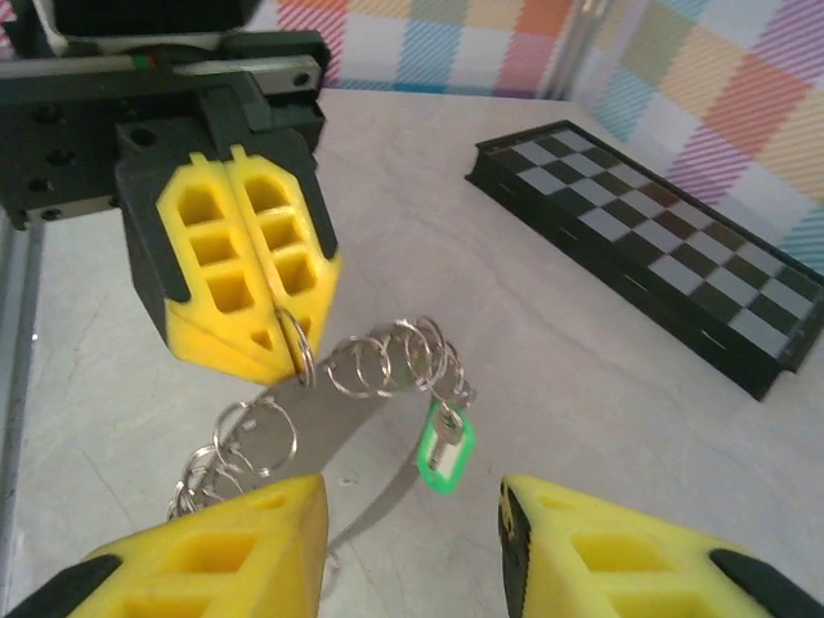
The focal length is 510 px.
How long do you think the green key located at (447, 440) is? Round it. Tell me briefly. 3 centimeters.
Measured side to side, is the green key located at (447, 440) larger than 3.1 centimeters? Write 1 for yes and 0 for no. 0
